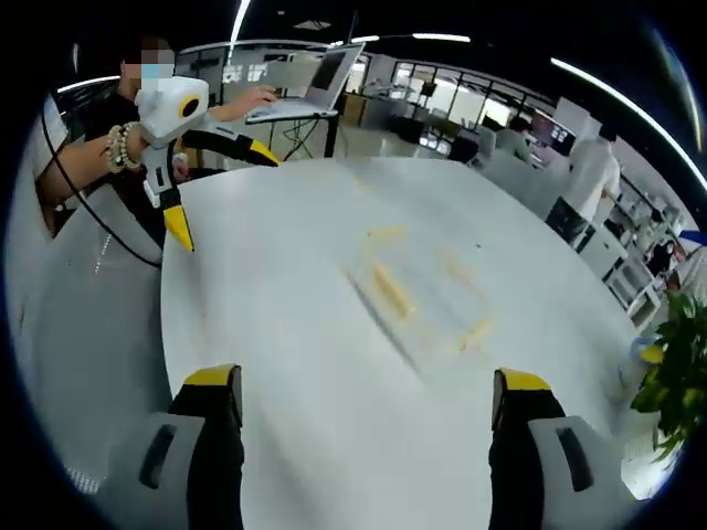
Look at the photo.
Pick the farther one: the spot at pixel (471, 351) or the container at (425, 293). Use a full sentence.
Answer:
Of the spot at pixel (471, 351) and the container at (425, 293), the camera is farther from the container at (425, 293).
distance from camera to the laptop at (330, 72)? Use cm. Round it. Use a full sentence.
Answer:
The range from the camera to the laptop at (330, 72) is 57cm.
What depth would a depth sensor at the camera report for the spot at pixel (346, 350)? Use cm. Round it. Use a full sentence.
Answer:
In this image, the depth of the spot at pixel (346, 350) is roughly 26cm.
